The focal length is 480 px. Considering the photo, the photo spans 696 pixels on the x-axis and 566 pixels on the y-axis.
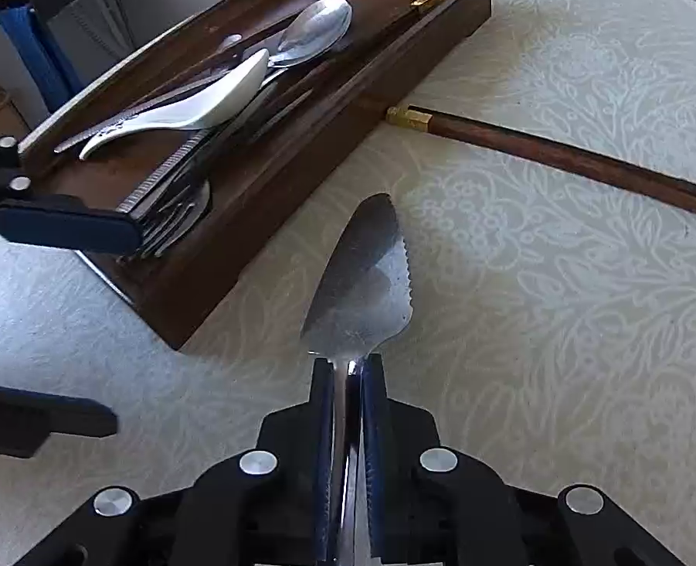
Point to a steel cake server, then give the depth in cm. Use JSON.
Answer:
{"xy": [360, 274], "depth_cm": 15.3}

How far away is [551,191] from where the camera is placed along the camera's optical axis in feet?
0.58

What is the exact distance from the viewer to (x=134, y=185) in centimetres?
21.7

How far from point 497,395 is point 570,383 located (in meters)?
0.02

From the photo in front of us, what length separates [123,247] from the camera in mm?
149

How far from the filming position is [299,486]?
0.08m

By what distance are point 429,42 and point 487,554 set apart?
0.24 meters

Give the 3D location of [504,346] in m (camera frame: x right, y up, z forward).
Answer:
(0.050, -0.021, 0.147)

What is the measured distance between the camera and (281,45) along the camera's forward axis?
0.810 feet

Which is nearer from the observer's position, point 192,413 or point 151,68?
point 192,413

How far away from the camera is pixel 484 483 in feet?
0.24

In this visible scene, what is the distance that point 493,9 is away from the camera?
0.27 m

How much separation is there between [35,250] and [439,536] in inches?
9.69

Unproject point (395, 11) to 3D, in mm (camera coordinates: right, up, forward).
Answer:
(31, 171, 265)

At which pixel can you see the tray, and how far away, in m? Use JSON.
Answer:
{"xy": [302, 158], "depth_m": 0.183}

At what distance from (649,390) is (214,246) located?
155mm

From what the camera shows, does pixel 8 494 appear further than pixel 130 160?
No

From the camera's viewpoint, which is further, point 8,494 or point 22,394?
point 8,494

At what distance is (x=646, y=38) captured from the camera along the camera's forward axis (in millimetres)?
231
